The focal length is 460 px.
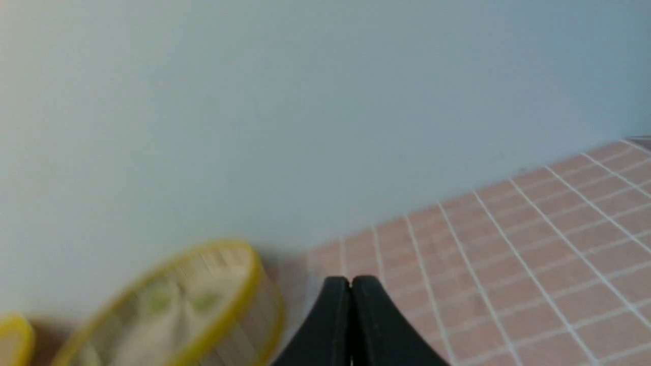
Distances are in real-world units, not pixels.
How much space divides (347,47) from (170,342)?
0.390 metres

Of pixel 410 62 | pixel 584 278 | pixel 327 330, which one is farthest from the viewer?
pixel 410 62

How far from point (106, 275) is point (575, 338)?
0.655m

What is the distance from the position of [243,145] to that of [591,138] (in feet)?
1.435

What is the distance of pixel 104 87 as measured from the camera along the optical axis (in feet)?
1.902

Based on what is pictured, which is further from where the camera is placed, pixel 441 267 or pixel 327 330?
pixel 441 267

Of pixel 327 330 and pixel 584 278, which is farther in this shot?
pixel 584 278

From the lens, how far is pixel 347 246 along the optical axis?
607 mm

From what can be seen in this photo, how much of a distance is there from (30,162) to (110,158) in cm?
11.6

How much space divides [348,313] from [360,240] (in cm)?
51.2

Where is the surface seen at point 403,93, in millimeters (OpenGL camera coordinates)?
(83, 119, -563)

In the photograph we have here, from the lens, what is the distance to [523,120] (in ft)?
1.869

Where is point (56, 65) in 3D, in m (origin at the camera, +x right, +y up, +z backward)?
(-0.342, 0.154, -0.568)

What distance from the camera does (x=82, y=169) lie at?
636 mm

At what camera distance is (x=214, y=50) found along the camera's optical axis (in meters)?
0.550

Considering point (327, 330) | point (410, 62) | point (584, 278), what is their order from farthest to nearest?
point (410, 62) > point (584, 278) > point (327, 330)

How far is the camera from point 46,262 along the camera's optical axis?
715mm

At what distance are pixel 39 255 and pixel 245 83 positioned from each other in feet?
1.435

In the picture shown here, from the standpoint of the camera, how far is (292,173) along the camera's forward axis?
2.030 ft

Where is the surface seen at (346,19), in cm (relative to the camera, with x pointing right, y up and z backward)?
(1.3, 19.6, -52.6)

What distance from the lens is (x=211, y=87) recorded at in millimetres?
572

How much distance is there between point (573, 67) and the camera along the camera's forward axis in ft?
1.767
